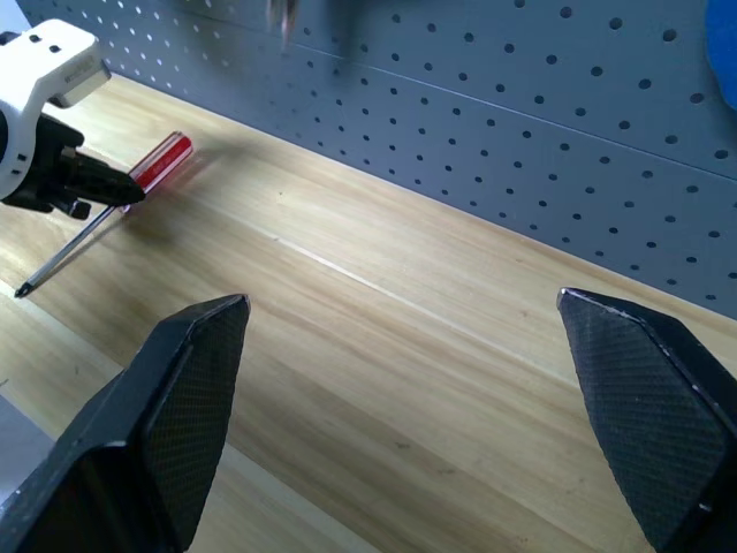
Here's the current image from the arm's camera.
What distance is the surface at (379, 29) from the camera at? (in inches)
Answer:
11.6 in
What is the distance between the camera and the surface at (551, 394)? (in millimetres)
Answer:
264 mm
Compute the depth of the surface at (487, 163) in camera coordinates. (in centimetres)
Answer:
32.8 cm
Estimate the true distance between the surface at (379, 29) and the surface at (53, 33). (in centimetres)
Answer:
19.8 cm
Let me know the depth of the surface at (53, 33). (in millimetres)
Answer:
268 mm
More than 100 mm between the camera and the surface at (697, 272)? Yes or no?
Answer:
yes
